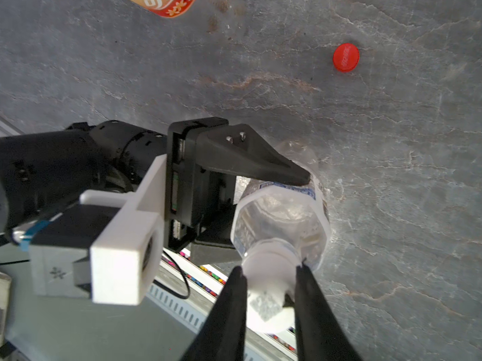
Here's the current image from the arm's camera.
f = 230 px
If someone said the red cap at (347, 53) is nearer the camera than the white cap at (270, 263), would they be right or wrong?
Wrong.
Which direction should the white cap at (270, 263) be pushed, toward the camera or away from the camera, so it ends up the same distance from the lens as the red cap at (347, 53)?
Away from the camera.
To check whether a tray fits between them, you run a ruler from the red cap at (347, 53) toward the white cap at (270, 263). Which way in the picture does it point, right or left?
Left.
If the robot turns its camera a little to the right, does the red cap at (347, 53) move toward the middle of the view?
Yes.
